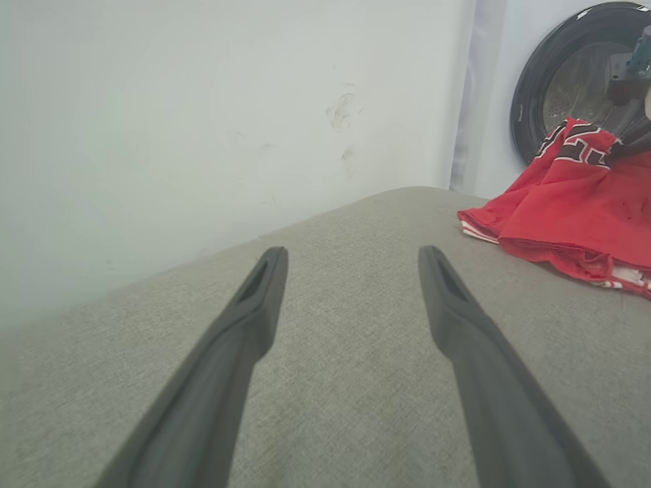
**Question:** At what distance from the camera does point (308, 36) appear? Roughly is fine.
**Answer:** Approximately 58 cm.

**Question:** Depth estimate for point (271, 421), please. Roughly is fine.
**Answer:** Approximately 19 cm.

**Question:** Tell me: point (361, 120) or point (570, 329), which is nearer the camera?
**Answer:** Point (570, 329).

